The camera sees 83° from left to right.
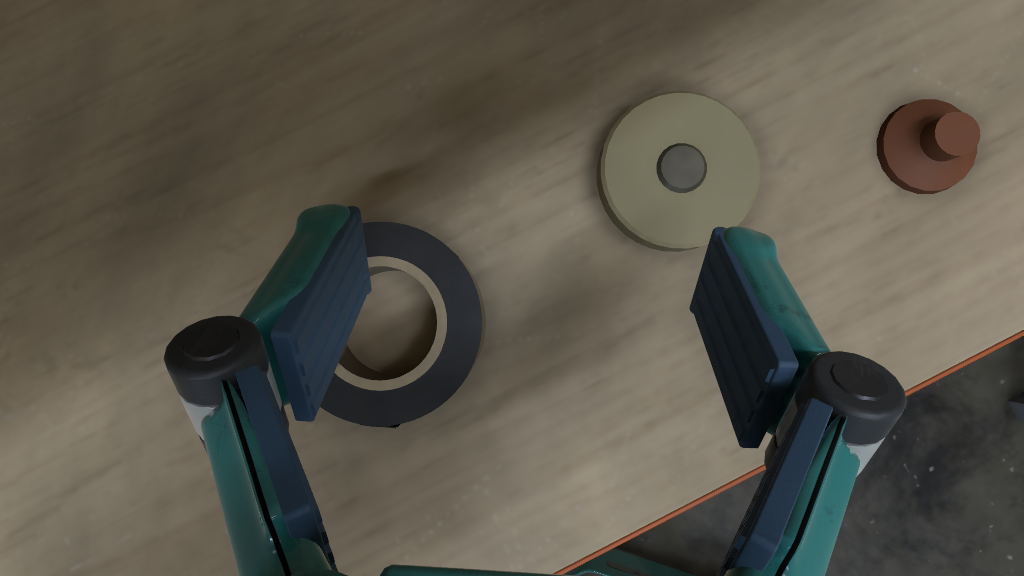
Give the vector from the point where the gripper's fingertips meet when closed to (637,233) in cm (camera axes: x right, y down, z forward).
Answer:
(3.5, -1.4, 4.8)

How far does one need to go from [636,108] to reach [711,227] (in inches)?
1.76

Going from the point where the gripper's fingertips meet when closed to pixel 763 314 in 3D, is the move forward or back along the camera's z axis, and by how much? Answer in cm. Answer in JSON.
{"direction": "back", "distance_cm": 2.7}

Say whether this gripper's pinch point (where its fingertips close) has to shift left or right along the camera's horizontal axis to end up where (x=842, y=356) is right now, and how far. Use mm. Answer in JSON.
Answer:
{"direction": "right", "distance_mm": 52}

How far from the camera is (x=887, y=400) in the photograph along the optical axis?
0.301 feet

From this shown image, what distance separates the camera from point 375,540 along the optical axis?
0.192 m

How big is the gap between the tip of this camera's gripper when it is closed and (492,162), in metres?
0.073

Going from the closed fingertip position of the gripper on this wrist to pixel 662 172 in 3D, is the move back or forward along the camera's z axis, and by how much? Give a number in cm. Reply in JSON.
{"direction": "forward", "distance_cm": 4.6}

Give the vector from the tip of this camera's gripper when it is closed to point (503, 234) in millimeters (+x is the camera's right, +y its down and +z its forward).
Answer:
(-8, -14, 60)

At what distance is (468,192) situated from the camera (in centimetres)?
19.7

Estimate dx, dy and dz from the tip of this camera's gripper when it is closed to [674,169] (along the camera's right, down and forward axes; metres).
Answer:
(0.046, -0.034, 0.046)

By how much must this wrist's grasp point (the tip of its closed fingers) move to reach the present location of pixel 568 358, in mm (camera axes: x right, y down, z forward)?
(14, 27, 58)

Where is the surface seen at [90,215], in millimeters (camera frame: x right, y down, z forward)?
(-144, -25, 198)

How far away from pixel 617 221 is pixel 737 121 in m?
0.049

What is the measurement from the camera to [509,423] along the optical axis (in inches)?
7.60

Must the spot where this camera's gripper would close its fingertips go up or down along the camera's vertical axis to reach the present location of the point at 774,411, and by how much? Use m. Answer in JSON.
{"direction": "down", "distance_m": 0.026}

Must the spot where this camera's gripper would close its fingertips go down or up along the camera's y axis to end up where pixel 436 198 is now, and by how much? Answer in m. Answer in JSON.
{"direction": "up", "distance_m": 0.027}

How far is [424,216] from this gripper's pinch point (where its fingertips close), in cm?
7.2

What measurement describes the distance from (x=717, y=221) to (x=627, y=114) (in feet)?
0.146

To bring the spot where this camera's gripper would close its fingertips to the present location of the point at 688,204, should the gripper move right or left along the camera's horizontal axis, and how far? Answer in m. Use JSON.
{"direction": "right", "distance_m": 0.051}
